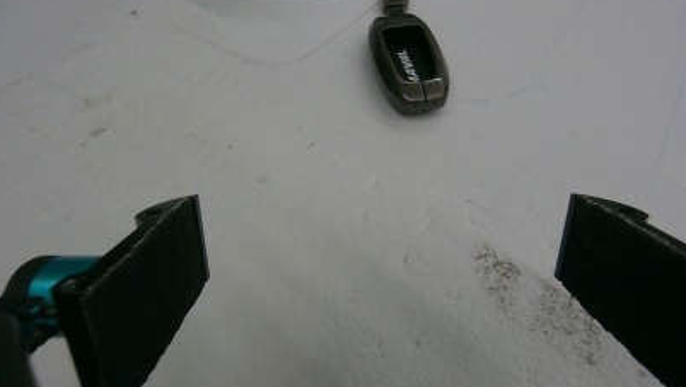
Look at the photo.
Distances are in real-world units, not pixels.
Input: What's the as-the-crow-flies distance from point column 343, row 340 to point column 453, row 239?
Output: ~2.5 inches.
Input: How much farther into the scene does point column 459, row 196 lie than point column 639, row 328?
Output: ~3.9 inches.
Input: Where in the image can you see the fob? (Use missing if it's out of view.)
Output: column 410, row 62
